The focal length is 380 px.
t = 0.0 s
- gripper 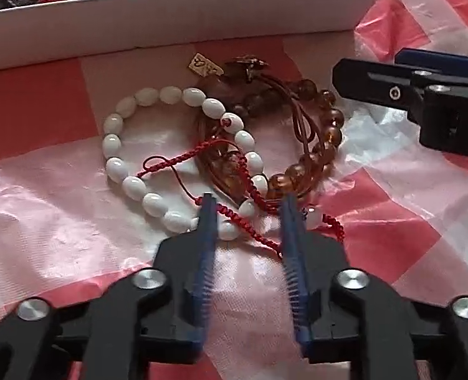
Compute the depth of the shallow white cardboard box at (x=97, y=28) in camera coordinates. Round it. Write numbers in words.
six inches

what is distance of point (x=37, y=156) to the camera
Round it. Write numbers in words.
five inches

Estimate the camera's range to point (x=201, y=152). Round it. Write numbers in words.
six inches

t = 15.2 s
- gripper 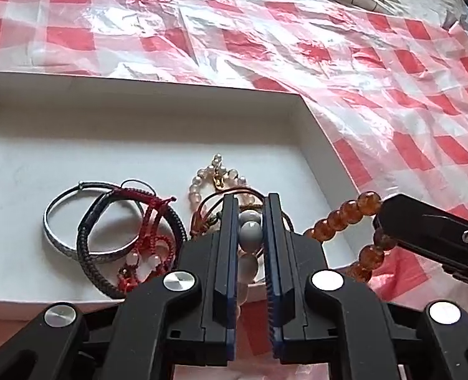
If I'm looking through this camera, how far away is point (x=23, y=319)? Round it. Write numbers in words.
seven inches

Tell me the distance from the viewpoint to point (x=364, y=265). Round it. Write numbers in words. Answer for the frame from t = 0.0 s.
six inches

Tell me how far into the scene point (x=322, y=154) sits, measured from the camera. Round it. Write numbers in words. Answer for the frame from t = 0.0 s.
seven inches

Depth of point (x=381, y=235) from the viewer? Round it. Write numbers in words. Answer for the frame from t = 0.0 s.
six inches

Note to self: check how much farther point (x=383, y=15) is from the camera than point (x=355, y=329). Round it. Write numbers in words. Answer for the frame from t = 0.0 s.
six inches

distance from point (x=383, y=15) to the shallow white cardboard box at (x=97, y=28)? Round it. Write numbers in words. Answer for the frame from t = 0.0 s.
eight inches

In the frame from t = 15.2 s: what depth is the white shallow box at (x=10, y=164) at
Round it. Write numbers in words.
ten inches

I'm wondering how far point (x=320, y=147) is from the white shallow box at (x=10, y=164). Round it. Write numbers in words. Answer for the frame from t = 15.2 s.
ten inches

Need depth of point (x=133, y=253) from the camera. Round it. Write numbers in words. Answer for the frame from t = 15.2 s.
nine inches

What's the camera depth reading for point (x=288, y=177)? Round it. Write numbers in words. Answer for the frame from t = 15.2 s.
thirteen inches

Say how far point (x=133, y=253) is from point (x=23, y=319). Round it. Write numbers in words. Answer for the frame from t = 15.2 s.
three inches

